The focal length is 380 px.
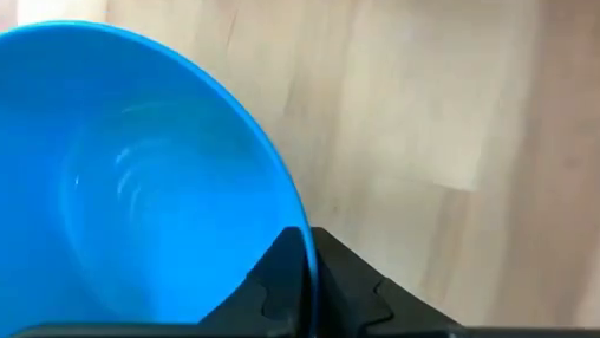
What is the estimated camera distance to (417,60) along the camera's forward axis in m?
0.176

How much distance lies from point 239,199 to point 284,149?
49 millimetres

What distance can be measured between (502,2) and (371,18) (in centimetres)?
5.6

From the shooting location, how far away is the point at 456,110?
17.6 cm

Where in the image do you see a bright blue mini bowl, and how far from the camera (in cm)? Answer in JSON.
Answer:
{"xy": [97, 202], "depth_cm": 14.3}

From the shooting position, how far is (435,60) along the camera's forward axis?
17.6 centimetres

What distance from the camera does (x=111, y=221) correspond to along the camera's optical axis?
14.3 centimetres

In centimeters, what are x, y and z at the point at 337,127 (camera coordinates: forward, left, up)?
(17.9, -1.7, 1.9)

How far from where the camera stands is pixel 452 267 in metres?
0.177

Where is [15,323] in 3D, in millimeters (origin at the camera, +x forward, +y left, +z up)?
(122, 97, -53)

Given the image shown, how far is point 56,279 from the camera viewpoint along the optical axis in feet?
0.447

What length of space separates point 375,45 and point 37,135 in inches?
5.60

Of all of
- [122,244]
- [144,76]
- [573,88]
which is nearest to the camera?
[144,76]

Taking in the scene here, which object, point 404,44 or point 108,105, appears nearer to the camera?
point 108,105

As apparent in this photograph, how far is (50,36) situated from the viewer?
0.330 feet

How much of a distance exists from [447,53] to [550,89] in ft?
0.155

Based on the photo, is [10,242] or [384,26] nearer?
[10,242]

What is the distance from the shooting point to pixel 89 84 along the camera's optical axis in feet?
0.400
